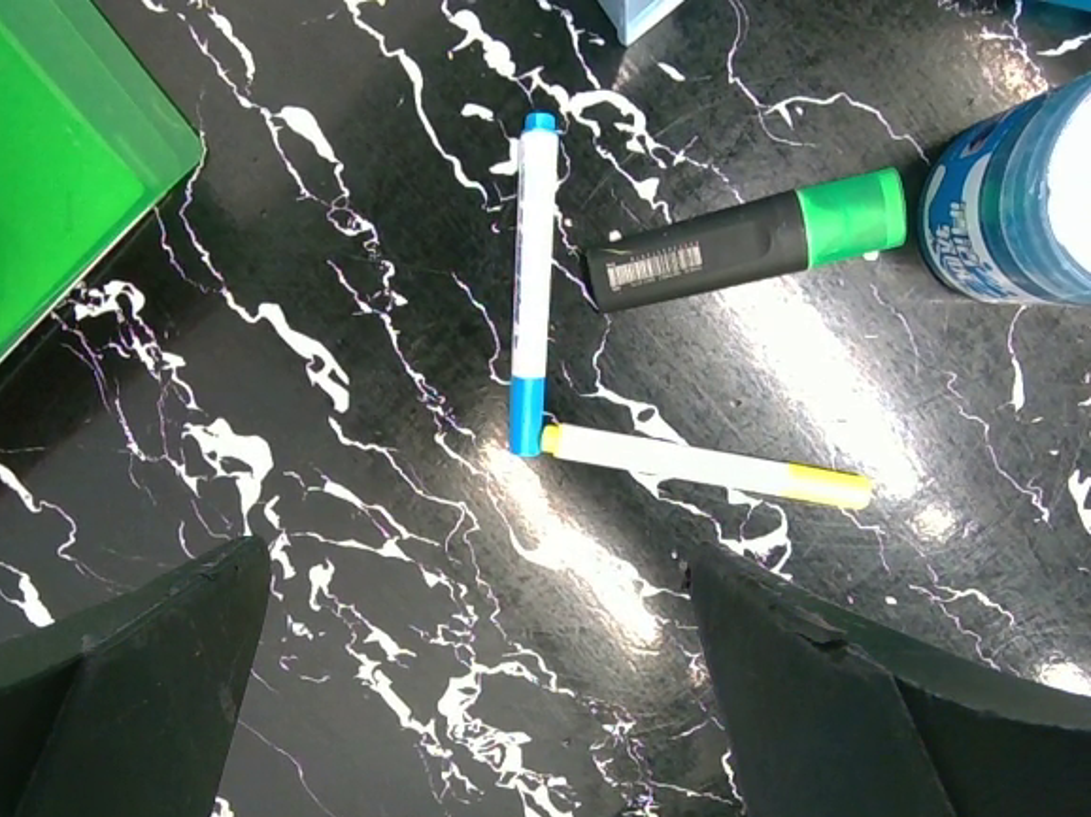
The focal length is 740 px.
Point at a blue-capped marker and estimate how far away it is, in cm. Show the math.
Position in the image: (538, 140)
Endpoints: (526, 455), (540, 112)
Size in the image = √((540 - 526)² + (455 - 112)²) = 343 px
True size ≈ 12.2 cm
Distance from the camera = focal length · true size / size in the image = 740 · 12.2 / 343 = 26.3 cm
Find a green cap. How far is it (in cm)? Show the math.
Position in the image: (854, 216)
Endpoints: (807, 228), (905, 205)
Size in the image = √((905 - 807)² + (228 - 205)²) = 101 px
True size ≈ 3.2 cm
Distance from the camera = focal length · true size / size in the image = 740 · 3.2 / 101 = 23.4 cm
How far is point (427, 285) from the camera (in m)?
0.281
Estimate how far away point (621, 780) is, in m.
0.316
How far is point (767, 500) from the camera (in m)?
0.283
